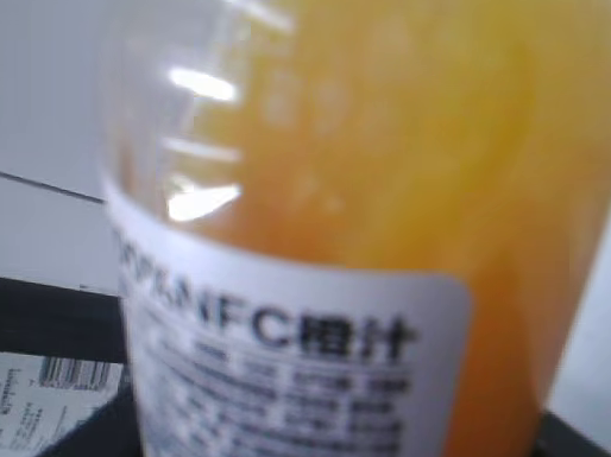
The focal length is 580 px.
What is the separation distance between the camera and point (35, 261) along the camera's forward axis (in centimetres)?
41.1

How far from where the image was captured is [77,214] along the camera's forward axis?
0.42 m

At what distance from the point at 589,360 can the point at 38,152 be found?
35.4 cm

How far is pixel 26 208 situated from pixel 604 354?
371 millimetres

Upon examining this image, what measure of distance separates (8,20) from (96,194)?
12.1 cm

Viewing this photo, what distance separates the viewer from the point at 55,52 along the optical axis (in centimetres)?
36.3

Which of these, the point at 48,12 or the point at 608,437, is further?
the point at 48,12

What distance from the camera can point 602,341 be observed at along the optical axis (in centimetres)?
14.7

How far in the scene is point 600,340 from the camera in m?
0.15

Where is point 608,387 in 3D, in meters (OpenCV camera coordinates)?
(0.074, 0.039, 0.143)

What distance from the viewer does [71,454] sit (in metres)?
0.08

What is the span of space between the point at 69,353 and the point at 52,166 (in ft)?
0.77

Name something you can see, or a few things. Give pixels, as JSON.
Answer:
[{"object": "juice bottle", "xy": [379, 227]}]

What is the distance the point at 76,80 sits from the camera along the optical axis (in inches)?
14.66

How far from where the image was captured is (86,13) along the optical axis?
36.0 cm

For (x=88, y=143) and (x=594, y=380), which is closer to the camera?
(x=594, y=380)

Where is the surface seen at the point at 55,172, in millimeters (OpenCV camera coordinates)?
(-169, -38, 398)

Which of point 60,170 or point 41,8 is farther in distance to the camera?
point 60,170
